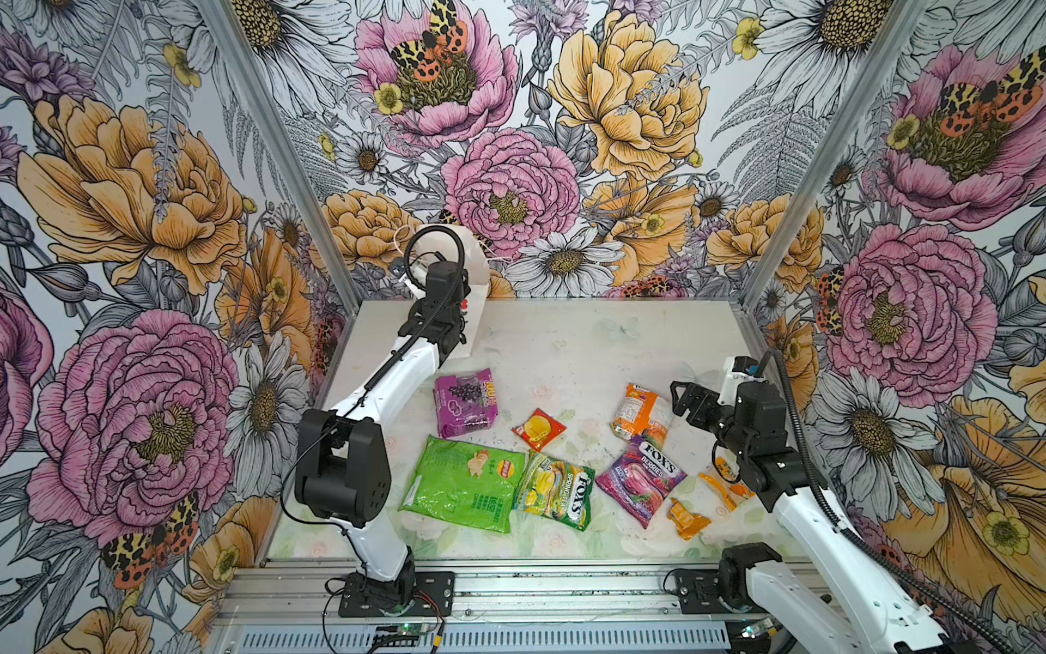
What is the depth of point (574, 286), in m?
1.24
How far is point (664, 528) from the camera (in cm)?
82.8
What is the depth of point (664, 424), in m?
0.95
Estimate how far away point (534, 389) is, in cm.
103.1
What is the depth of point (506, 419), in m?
0.97
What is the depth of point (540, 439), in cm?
92.9
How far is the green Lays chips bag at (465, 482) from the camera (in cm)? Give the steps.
Actual span ≈ 22.5 cm
Edge pixels: (413, 470), (517, 494)
Apparent span = √((517 - 413)² + (494 - 470)²) = 107 px
Focal length ≈ 410 px
Distance from the camera = focal length × actual span / apparent span = 410 × 22.5 / 107 = 86.2 cm
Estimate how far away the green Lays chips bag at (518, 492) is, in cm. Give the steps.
Actual span ≈ 17.1 cm
Edge pixels: (510, 533), (526, 452)
Apparent span = √((526 - 510)² + (533 - 452)²) = 83 px
Distance from the camera = focal length × actual span / apparent span = 410 × 17.1 / 83 = 84.5 cm
